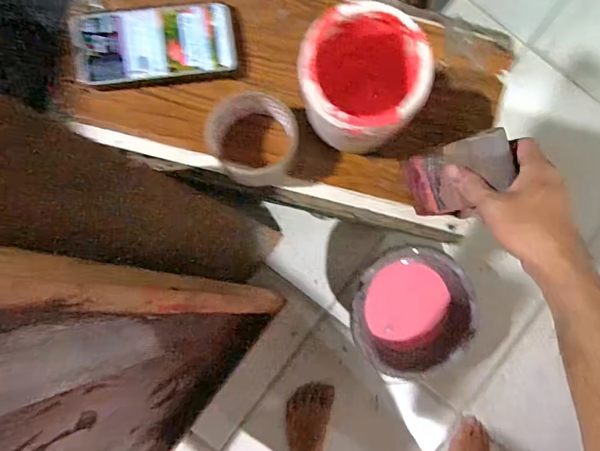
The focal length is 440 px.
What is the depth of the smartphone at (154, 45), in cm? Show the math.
Edge pixels: (72, 52), (235, 35)
True size across the view ≈ 17.0 cm
Apparent size = √((235 - 72)² + (52 - 35)²) = 164 px
Depth = focal length × true size / apparent size = 440 × 17.0 / 164 = 45.6 cm
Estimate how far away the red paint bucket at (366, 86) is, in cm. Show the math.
Edge pixels: (363, 0), (363, 154)
True size across the view ≈ 14.0 cm
Apparent size = 154 - 0 = 154 px
Depth = focal length × true size / apparent size = 440 × 14.0 / 154 = 40.0 cm
